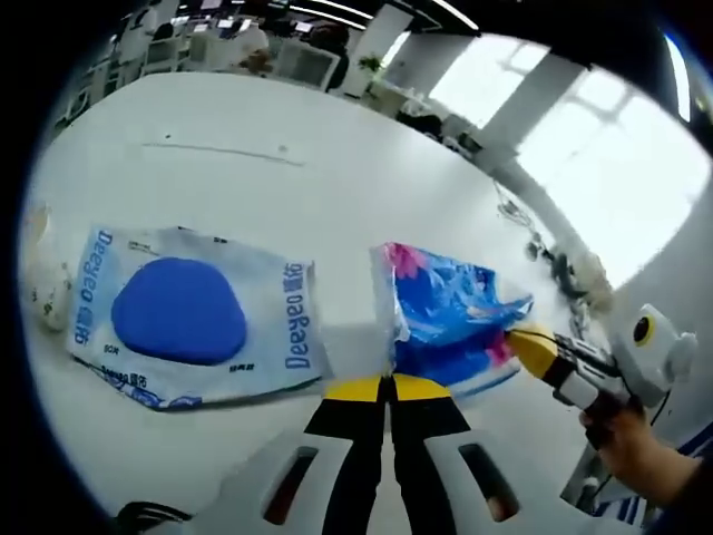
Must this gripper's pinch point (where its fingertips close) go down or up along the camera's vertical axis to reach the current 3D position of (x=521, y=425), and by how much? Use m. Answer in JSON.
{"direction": "down", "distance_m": 0.142}

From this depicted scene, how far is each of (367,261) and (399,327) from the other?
140mm

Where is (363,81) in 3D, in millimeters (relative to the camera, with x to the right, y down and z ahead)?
(-202, -2457, 2268)

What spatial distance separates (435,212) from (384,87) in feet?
9.146

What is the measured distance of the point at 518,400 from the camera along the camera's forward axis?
0.780ft

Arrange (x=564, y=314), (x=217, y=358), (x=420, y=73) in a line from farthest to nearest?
1. (x=420, y=73)
2. (x=564, y=314)
3. (x=217, y=358)

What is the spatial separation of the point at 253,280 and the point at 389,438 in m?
0.158

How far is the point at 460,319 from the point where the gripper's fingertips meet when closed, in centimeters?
5.9

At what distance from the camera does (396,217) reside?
0.329 meters

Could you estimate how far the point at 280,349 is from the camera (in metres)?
0.140

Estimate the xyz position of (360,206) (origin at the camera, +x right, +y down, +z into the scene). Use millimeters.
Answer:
(-25, -90, 303)

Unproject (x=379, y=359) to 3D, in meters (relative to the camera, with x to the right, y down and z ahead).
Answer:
(0.000, 0.070, 0.187)

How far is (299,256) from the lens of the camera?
0.208 meters

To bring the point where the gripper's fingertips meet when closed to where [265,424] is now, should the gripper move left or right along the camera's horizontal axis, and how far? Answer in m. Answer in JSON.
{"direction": "left", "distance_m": 0.070}

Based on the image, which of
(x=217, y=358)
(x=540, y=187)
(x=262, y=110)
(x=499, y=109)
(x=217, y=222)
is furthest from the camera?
(x=499, y=109)

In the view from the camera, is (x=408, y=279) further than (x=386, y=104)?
No

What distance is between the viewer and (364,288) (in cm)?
22.6

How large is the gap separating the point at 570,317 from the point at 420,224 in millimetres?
611

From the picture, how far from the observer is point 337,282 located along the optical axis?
0.701 ft

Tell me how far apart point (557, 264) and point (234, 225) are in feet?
2.893

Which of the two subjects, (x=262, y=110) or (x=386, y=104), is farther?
(x=386, y=104)

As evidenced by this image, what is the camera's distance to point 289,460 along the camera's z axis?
0.047 meters

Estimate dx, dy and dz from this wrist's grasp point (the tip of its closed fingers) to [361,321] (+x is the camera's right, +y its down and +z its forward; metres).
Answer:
(-0.013, -0.010, 0.078)

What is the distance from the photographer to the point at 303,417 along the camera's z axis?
0.433 feet

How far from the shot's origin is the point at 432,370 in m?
0.132

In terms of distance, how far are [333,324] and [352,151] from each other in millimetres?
351

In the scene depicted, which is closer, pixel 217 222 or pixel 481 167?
pixel 217 222
